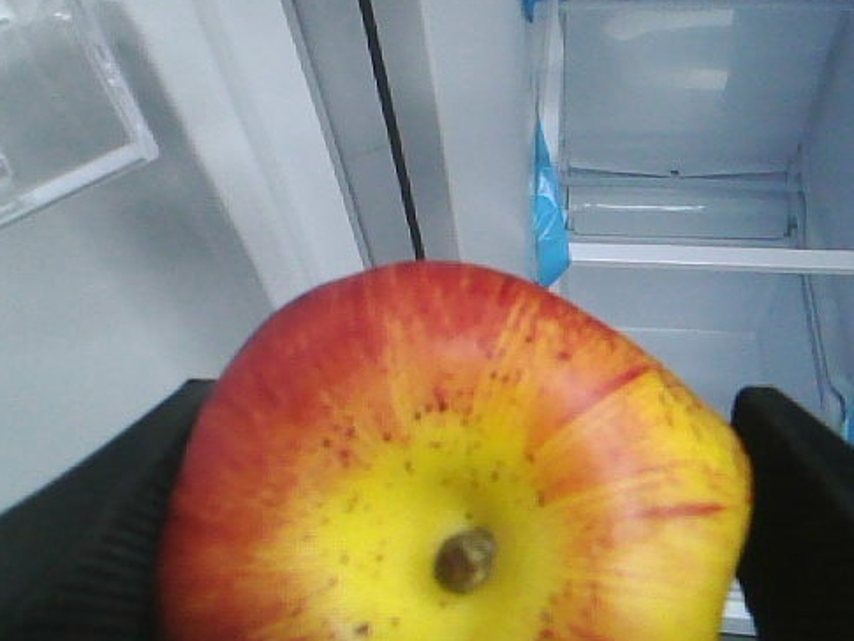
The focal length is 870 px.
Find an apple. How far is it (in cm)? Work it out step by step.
Pixel: (462, 486)
Edge pixels: (182, 470), (749, 470)
Size in the image = 749 - 182 = 567 px
Real size: about 6.3 cm
Depth = focal length * real size / size in the image = 870 * 6.3 / 567 = 9.7 cm
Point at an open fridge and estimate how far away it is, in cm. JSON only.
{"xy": [717, 80], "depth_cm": 96.1}
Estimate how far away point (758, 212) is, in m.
1.065
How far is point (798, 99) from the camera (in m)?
0.979
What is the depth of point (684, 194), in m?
1.057
